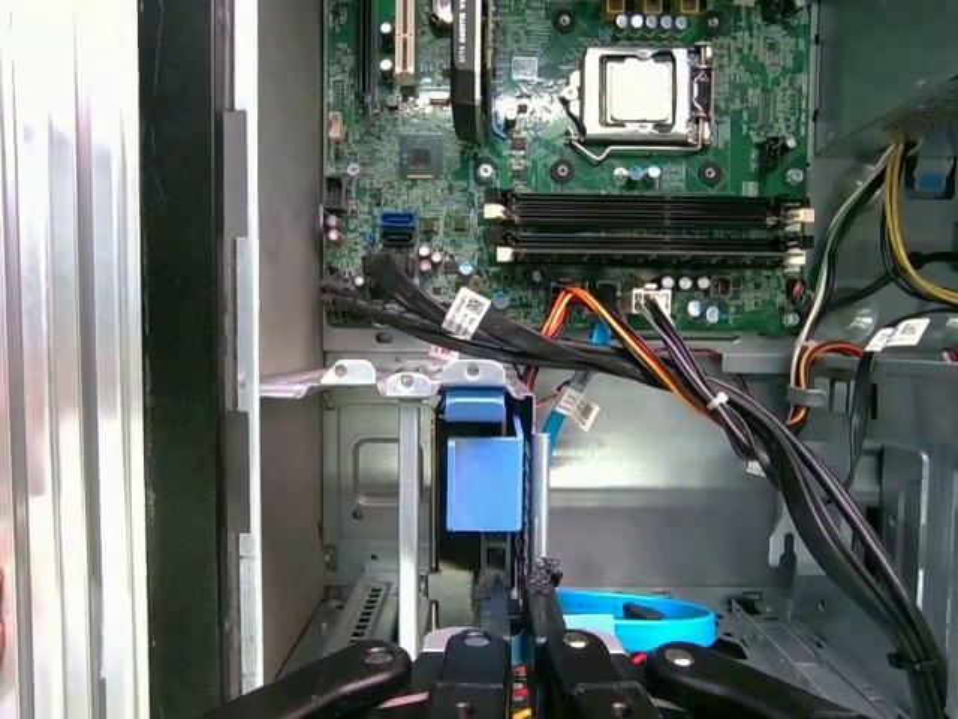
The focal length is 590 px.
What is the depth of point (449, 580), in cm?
17.1
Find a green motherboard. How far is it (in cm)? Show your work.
Position in the image: (397, 158)
Edge pixels: (325, 167), (804, 167)
Size in pixels = 804 - 325 = 479 px
True size ~ 24.4 cm
Distance = focal length * true size / size in pixels = 590 * 24.4 / 479 = 30.1 cm
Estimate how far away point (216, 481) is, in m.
0.148
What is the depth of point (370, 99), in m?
0.294
